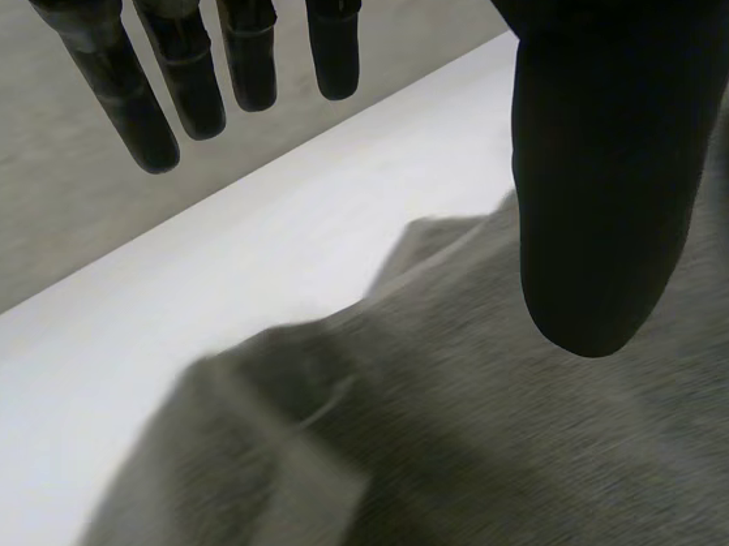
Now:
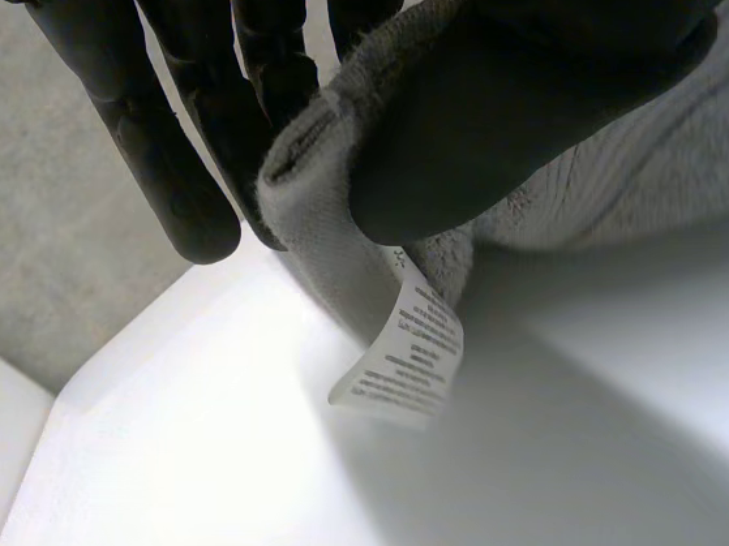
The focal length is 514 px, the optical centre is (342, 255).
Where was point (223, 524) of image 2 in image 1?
out of view
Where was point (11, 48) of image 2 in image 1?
out of view
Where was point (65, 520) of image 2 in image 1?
out of view
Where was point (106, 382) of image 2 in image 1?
out of view
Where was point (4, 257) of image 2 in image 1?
out of view
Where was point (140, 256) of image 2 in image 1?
out of view
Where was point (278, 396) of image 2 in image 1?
out of view
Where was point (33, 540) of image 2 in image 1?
out of view
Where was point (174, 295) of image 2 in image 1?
out of view
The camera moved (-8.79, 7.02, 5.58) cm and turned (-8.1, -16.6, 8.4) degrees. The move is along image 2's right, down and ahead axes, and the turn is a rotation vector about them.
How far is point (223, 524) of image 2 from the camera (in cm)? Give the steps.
In image 1: out of view, so can't triangulate
Estimated depth: about 24.0 cm
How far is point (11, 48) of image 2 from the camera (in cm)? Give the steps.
In image 1: out of view, so can't triangulate
Estimated depth: about 49.1 cm
